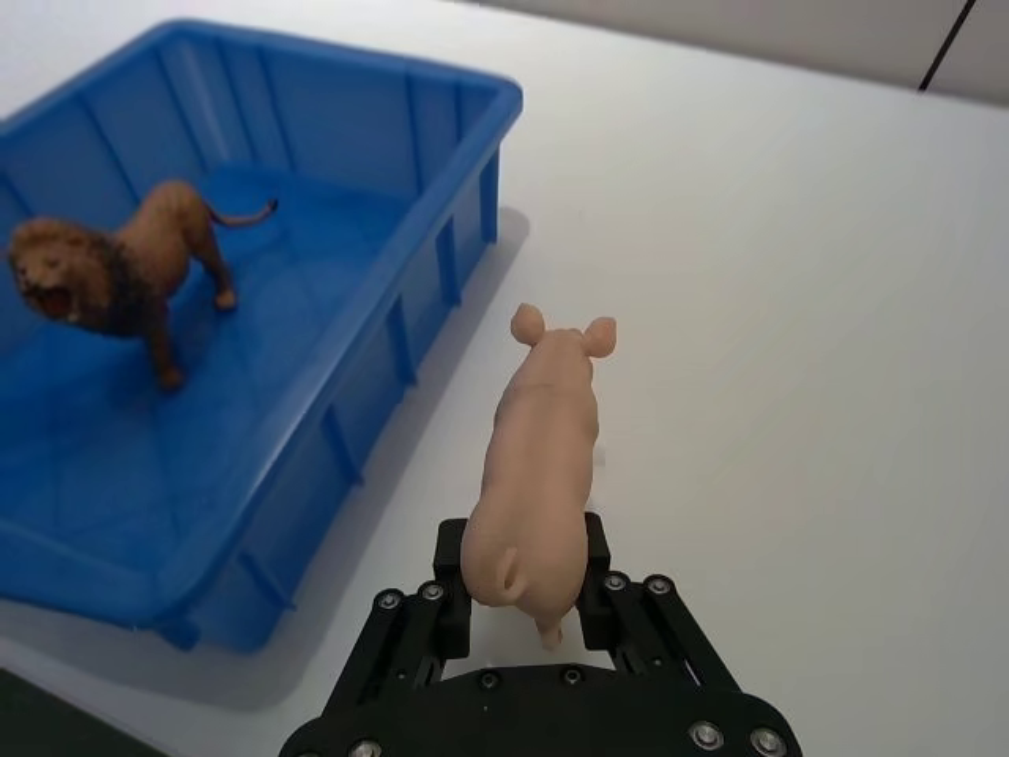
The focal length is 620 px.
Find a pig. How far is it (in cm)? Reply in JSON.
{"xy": [524, 536], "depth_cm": 14.7}
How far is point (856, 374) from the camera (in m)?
0.261
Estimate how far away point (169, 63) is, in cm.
28.9
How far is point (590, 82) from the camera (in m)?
0.411
